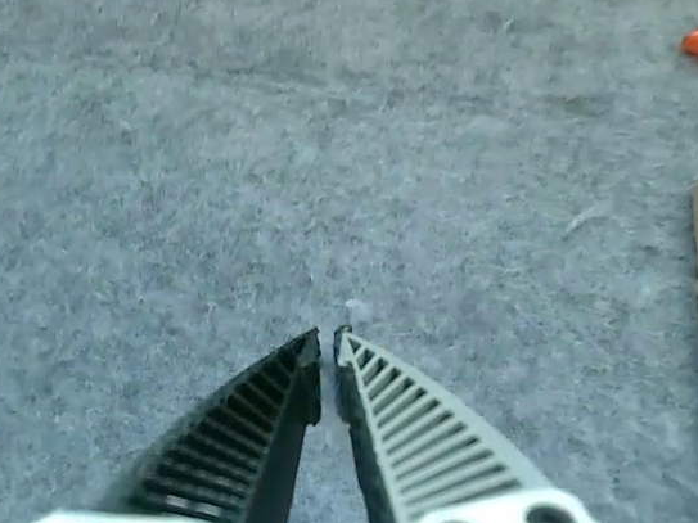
Prompt: What's the z-distance of the spot at pixel (354,71) from the camera, in cm?
Response: 23.1

Prompt: What's the distance from my viewpoint to the spot at pixel (230,117), in cm?
Response: 23.5

Prompt: How far is the spot at pixel (282,407) from the spot at pixel (633,255), in cm?
Response: 14.2

Prompt: Looking at this photo, what's the depth of the spot at pixel (282,407), in cm?
Response: 10.6

Prompt: Which is the more faraway one, the spot at pixel (633,255) or the spot at pixel (57,156)?
Response: spot at pixel (57,156)

Prompt: distance camera the spot at pixel (292,387)
In cm, please.
Response: 11.1

